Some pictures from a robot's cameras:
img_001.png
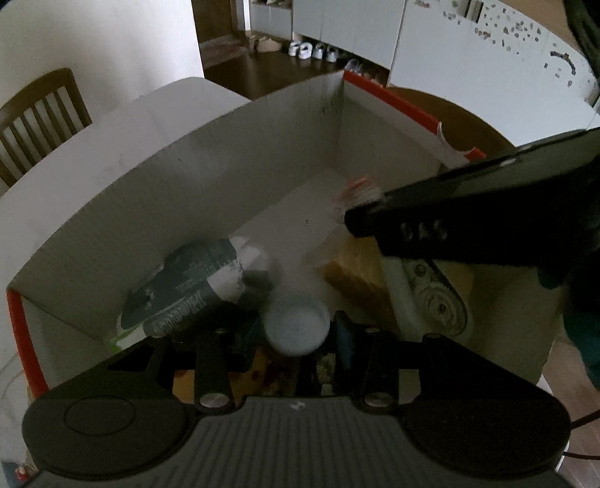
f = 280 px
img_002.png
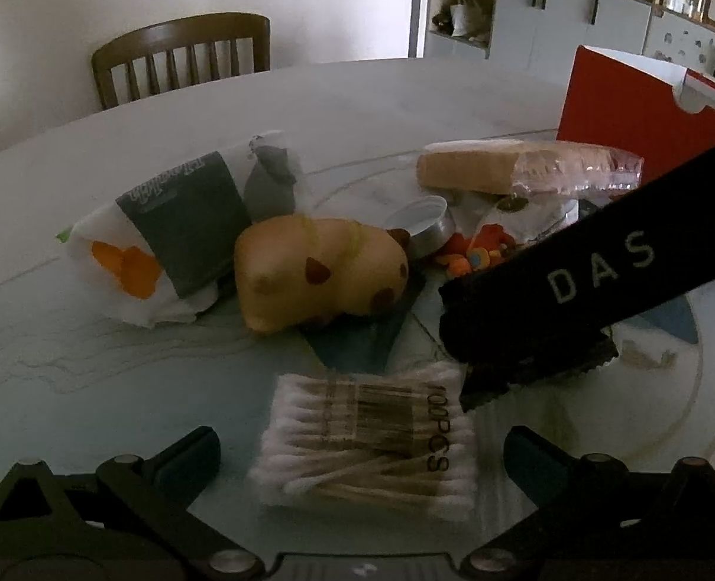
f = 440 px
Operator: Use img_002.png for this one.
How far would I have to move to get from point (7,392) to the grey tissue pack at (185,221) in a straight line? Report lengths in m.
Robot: 0.127
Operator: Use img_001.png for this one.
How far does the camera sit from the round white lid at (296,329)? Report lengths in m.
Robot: 0.138
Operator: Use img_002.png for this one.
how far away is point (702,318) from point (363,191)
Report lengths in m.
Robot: 0.239
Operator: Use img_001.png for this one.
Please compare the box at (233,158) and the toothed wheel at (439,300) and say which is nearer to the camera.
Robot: toothed wheel
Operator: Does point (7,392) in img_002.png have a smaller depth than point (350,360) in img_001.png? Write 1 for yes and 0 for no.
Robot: 0
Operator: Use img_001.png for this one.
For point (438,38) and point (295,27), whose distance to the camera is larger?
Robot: point (295,27)
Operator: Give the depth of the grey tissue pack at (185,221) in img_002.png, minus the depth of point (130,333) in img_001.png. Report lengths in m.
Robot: 0.062
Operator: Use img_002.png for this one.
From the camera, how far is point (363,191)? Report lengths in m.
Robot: 0.291
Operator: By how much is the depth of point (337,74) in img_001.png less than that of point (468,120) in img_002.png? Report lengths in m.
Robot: 0.230
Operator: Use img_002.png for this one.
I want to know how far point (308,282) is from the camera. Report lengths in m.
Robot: 0.189
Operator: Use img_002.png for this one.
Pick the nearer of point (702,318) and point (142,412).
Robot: point (142,412)
